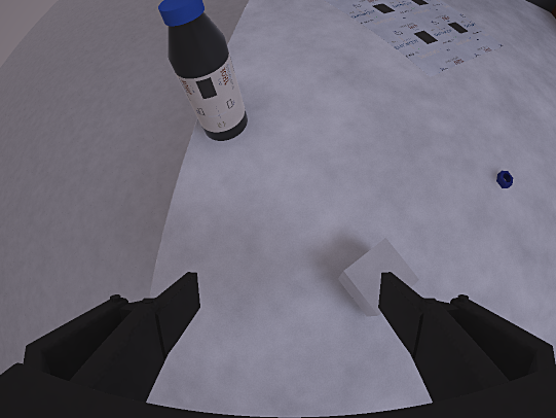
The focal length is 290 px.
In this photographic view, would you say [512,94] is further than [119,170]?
No

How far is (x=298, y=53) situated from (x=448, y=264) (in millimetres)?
285

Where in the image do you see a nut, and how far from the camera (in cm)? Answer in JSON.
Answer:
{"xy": [503, 181], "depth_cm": 22.6}

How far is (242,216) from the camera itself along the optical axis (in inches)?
9.68

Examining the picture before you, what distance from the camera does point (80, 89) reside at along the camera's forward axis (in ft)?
5.609

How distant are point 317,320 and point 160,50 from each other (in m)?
2.107

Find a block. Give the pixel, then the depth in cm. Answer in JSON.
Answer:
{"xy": [370, 276], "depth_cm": 18.0}

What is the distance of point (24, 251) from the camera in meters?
1.254

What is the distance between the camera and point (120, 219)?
1.248 m

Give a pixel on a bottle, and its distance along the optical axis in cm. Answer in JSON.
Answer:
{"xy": [204, 65], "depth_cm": 19.0}

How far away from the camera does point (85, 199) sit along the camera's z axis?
1320 mm

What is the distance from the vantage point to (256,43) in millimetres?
334

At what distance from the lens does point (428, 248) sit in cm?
21.9

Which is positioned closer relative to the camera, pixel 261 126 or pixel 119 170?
pixel 261 126

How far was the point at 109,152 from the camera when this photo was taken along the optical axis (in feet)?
4.638

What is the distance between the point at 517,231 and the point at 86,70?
2.631 metres

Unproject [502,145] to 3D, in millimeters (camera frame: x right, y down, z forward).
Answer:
(247, -74, 249)

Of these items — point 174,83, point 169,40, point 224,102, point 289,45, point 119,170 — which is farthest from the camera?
point 174,83

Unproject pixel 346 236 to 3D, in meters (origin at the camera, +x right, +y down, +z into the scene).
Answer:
(0.056, 0.022, 0.231)

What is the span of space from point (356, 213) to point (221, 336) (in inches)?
5.85
